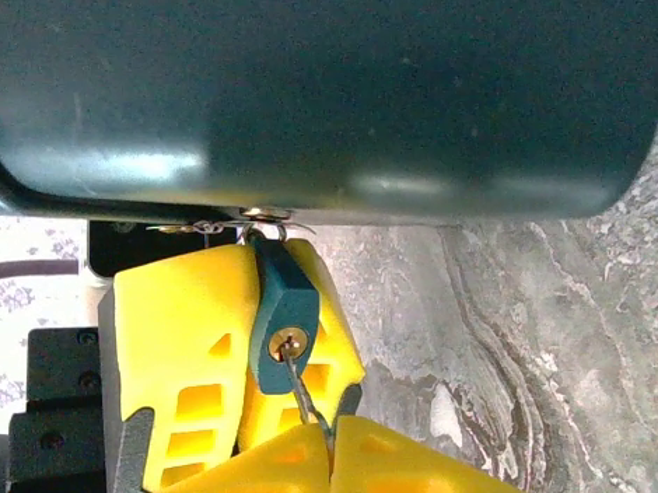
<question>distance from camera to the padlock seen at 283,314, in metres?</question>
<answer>0.103</answer>
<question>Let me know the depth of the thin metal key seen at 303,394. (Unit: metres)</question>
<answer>0.101</answer>
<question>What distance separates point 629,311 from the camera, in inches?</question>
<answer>4.1</answer>
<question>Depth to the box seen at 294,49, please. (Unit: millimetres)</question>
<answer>48</answer>
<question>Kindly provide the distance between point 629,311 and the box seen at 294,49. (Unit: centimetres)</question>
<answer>8.8</answer>
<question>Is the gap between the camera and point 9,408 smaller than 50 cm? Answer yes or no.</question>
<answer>No</answer>
